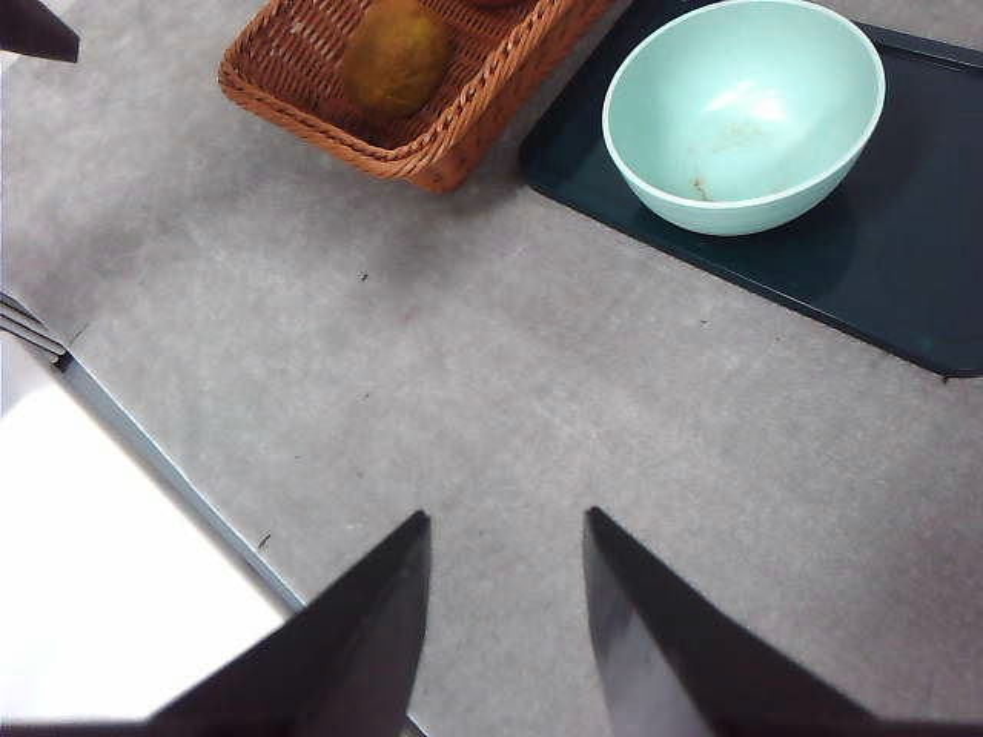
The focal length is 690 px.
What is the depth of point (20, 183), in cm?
56.1
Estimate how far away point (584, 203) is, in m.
0.383
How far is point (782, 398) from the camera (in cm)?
31.2
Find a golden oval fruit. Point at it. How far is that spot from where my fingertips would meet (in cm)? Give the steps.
Where the fingertips would meet: pixel (509, 532), depth ≈ 12.3 cm
Golden oval fruit: pixel (395, 52), depth ≈ 39.8 cm
Forward = object depth - fingertip depth = 39.8 - 12.3 = 27.5 cm
Right of the fingertips ≈ -6.3 cm
Down from the fingertips ≈ -20.9 cm
Straight-line distance = √(forward² + right² + down²) = √(27.5² + (-6.3)² + (-20.9)²) = 35.1 cm
